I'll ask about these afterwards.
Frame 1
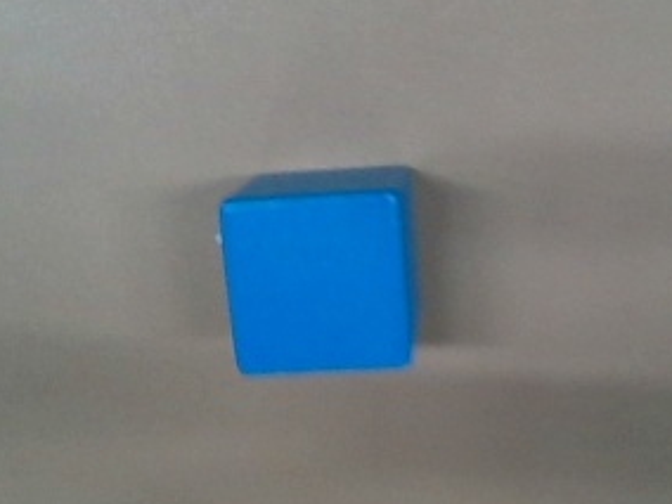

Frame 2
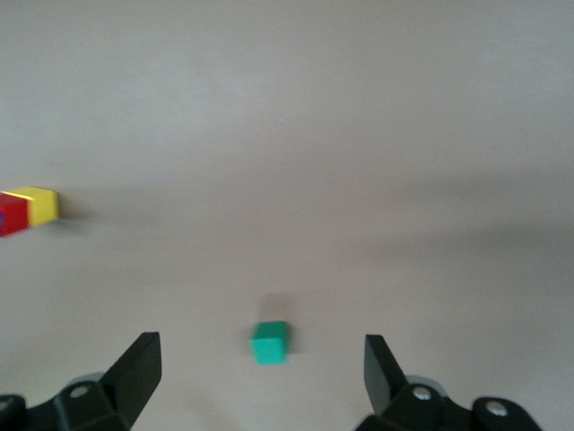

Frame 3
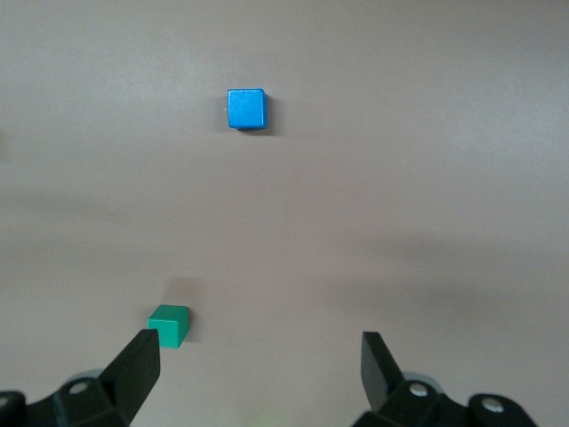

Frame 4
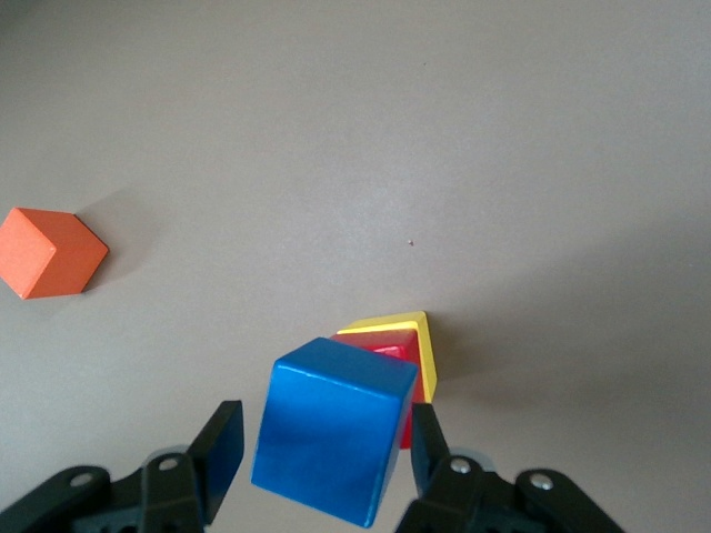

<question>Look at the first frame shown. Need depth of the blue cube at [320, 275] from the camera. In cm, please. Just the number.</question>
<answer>24.8</answer>
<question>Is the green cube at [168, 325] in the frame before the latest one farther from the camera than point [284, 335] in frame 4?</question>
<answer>Yes</answer>
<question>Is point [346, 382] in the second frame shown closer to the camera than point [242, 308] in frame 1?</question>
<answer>No</answer>
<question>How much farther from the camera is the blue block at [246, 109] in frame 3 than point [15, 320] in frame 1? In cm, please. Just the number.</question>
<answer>14.9</answer>
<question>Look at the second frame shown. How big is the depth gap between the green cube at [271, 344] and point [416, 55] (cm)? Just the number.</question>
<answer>10.2</answer>
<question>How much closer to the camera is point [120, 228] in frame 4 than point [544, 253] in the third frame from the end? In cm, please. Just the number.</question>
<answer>15.6</answer>
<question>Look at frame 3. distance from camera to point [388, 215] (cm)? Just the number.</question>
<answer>53.7</answer>
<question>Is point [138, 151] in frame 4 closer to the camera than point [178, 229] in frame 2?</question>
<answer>Yes</answer>
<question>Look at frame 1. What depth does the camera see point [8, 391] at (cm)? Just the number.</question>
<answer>32.3</answer>
